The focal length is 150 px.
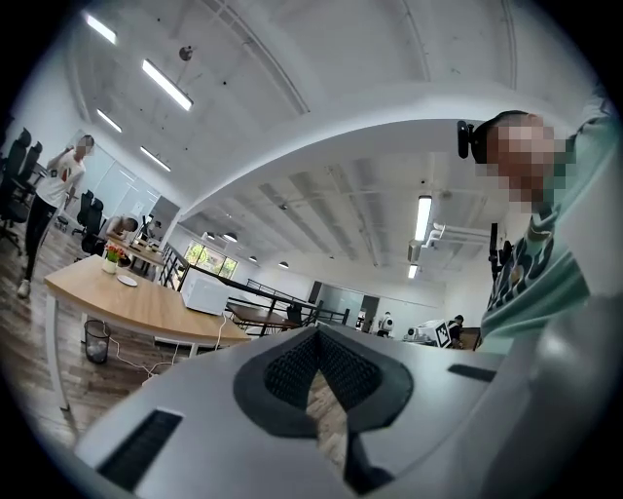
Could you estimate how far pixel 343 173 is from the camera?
243.6 centimetres

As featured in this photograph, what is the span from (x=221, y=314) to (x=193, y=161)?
5.215m

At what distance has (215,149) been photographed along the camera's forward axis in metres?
2.936

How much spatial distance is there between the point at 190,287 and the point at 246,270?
7088 millimetres

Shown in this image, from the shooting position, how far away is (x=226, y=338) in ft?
2.509

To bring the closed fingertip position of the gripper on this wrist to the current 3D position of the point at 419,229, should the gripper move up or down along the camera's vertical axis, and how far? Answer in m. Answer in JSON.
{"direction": "up", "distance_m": 0.440}

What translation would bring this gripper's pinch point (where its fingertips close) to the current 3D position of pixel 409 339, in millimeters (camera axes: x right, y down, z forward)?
(239, 173, 197)

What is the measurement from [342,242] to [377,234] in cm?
150.1

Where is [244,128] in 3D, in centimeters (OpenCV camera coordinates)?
(-133.8, -242.0, 223.2)

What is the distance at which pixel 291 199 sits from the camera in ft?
13.729

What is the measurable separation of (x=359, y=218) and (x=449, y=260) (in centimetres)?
279.4

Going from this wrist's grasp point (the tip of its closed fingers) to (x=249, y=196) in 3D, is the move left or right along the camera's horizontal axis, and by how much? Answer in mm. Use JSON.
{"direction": "left", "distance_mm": 2227}

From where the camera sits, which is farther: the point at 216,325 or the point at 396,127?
the point at 216,325

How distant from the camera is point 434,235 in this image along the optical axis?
82.29 inches

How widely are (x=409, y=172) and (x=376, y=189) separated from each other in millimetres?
699

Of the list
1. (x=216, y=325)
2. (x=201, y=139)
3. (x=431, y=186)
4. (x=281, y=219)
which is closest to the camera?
(x=216, y=325)

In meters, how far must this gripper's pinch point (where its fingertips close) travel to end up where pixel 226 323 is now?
1.204

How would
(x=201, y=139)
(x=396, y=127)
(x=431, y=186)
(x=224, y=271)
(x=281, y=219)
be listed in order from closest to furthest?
(x=396, y=127), (x=431, y=186), (x=201, y=139), (x=281, y=219), (x=224, y=271)

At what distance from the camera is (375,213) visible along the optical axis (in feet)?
10.675

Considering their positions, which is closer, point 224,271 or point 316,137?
point 316,137

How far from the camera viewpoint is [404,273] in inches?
204.50

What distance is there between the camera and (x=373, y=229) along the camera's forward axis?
149.17 inches

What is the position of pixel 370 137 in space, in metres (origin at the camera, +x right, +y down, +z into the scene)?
(0.349, -0.696, 0.737)

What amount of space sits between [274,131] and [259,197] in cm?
268.5

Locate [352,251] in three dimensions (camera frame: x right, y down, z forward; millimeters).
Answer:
(1617, 14, 5890)

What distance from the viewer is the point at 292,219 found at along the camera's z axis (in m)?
5.081

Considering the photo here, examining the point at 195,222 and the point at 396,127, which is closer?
the point at 396,127
